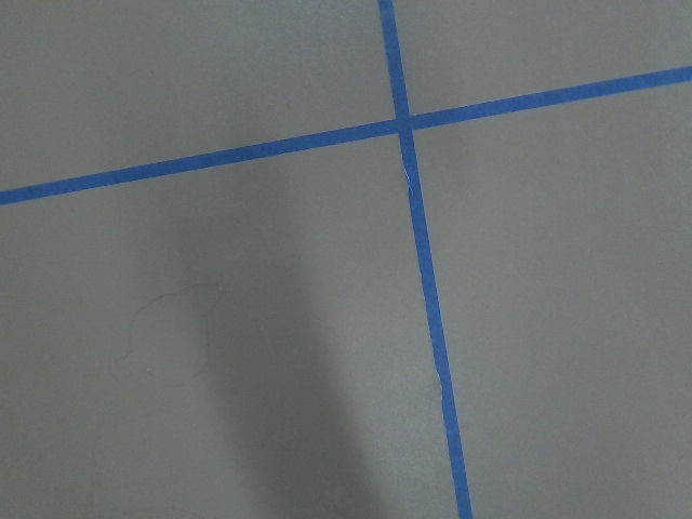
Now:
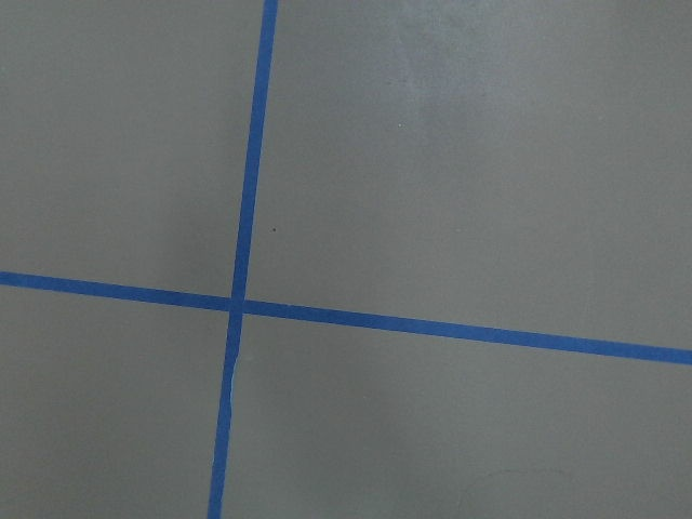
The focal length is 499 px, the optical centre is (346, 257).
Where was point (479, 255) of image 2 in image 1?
[80, 110]
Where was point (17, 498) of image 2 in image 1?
out of view
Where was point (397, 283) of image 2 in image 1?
[18, 158]
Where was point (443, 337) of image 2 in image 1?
[73, 195]
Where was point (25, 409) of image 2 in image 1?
out of view
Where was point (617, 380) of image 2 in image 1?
[235, 187]
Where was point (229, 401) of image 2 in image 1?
out of view
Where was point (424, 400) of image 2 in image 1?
[74, 257]
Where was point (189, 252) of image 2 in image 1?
out of view
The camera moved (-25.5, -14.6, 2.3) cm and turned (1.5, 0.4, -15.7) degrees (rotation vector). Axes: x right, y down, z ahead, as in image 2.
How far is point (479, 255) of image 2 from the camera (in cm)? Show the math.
Match in image 1: (80, 110)
Lens distortion: small
Corrected for the turn = (80, 110) rotated by (-1.5, -0.4, 15.7) degrees = (126, 57)
Parallax in x = 126 - 479 = -353 px
Pixels from centre = 126 - 346 = -220 px
Depth = (focal length * move right - pixels from centre * move ahead) / parallax = (499 * (-25.5) - (-220) * 2.3) / (-353) = (-12724.5 - (-506)) / (-353) = -12218.5 / (-353) = 34.6 cm
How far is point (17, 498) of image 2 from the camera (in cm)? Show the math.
Match in image 1: out of view, so can't triangulate
Depth ~ 36.6 cm
